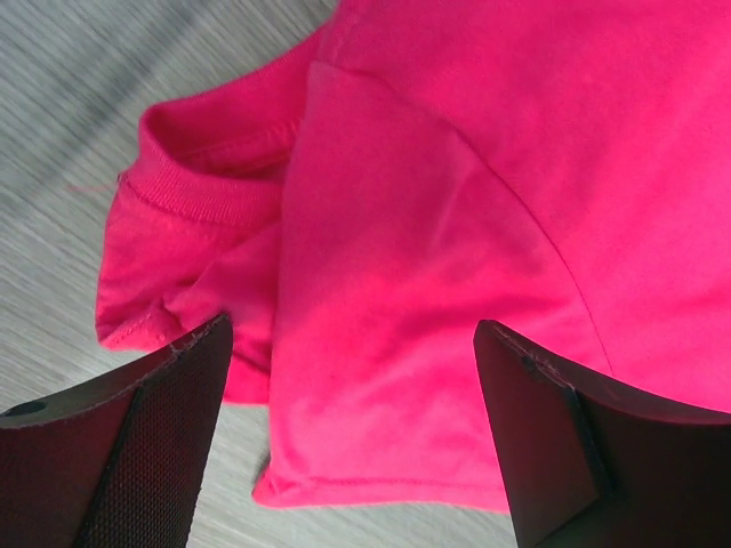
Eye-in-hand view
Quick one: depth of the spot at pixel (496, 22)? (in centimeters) 12.6 centimeters
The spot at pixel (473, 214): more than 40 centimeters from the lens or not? no
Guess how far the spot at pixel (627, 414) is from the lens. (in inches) 2.8 inches
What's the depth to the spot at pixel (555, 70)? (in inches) 5.3 inches
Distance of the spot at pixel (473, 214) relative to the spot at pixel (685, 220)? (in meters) 0.083 meters
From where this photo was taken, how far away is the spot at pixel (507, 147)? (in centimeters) 14.3 centimeters
